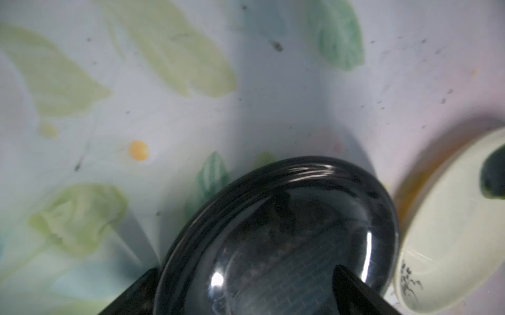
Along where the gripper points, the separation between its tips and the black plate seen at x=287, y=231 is 0.5 in.
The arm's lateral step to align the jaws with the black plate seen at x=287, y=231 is 0.9 in to the right.
